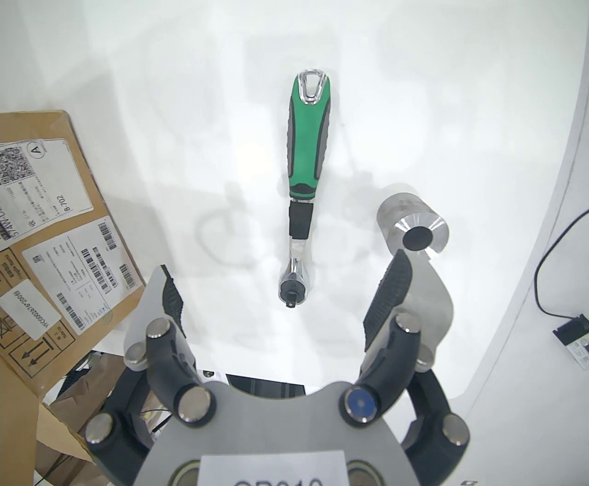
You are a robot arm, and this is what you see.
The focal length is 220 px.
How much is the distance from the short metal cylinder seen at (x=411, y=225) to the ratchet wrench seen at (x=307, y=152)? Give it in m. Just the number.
0.089
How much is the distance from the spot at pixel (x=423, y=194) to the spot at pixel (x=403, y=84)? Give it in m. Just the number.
0.085
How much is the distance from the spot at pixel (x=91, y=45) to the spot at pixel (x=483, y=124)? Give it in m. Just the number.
0.333
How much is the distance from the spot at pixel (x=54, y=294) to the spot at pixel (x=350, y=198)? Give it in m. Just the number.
0.292
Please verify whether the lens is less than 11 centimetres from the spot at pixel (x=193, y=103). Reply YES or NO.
NO
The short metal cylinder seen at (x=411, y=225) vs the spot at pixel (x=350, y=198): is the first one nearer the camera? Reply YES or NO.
YES
